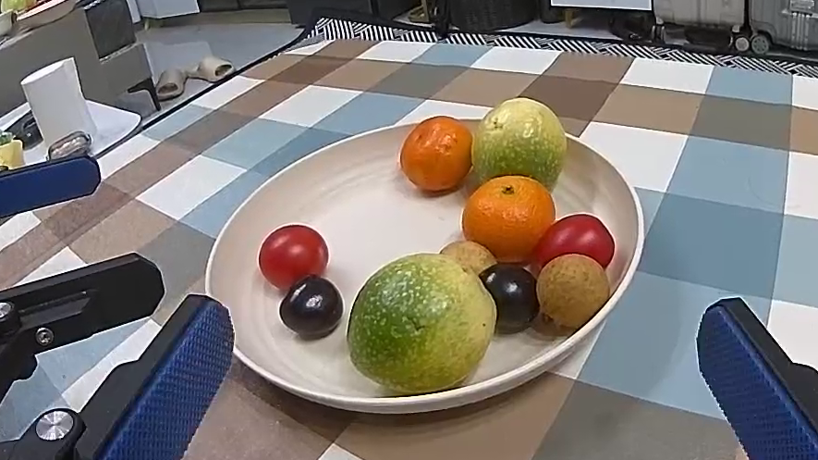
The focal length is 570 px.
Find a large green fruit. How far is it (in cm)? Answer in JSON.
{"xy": [421, 324], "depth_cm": 17.2}
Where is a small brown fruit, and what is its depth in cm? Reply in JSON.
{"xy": [569, 286], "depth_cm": 19.3}
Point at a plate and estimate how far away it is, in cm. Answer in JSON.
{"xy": [348, 191], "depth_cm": 32.0}
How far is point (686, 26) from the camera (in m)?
1.650
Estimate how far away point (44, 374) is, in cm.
21.3
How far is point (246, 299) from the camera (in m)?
0.241
